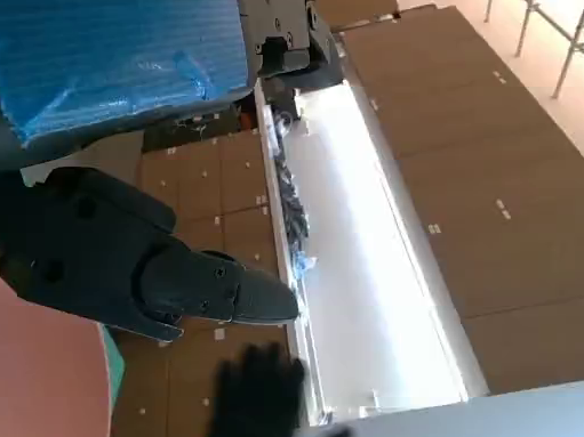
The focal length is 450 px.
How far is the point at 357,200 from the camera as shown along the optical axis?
2.69 m

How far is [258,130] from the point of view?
2.75 metres

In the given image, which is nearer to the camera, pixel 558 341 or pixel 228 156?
pixel 558 341

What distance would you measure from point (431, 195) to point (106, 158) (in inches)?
65.58

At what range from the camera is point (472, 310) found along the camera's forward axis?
1.79 m

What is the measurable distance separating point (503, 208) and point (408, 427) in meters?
1.37

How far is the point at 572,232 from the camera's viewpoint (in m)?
1.92

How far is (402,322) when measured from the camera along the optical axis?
2.17m

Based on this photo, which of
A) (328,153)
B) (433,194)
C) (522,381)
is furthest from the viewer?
(328,153)

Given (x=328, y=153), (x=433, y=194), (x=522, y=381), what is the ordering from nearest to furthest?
(x=522, y=381), (x=433, y=194), (x=328, y=153)

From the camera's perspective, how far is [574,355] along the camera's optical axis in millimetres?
1617

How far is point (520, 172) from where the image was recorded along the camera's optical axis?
2.17 m

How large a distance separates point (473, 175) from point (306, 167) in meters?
1.07

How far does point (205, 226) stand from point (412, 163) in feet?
3.67

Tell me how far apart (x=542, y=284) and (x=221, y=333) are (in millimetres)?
1300

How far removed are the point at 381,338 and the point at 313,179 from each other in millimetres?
1109

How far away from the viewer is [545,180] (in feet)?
6.92

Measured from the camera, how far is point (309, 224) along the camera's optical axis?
2.64 meters

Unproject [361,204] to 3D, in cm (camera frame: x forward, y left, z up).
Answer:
(265.5, -40.4, 8.2)

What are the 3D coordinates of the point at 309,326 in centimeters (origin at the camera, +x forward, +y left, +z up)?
(222.1, -8.1, -52.8)

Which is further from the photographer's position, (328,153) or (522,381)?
(328,153)

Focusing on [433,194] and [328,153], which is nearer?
[433,194]

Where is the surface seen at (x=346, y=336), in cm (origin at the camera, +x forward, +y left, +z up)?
(218.1, -25.8, -55.9)
